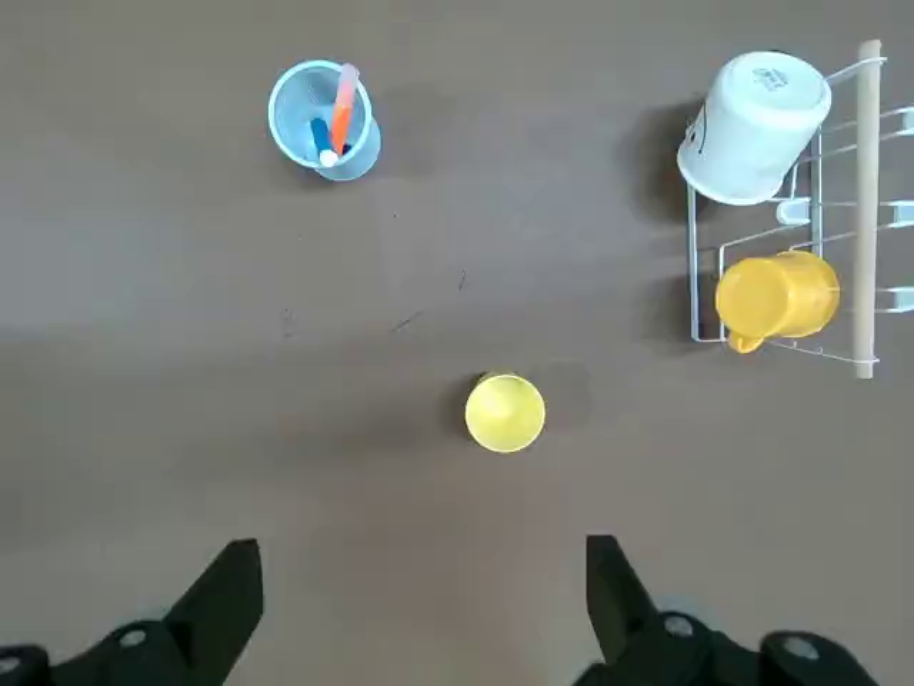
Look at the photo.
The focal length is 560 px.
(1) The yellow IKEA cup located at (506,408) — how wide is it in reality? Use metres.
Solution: Roughly 0.077 metres.
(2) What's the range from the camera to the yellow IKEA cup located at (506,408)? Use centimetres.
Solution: Roughly 54.0 centimetres.
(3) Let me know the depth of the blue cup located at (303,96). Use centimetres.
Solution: Roughly 50.9 centimetres.
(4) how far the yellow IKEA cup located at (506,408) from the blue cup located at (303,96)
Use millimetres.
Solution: Roughly 349 millimetres.
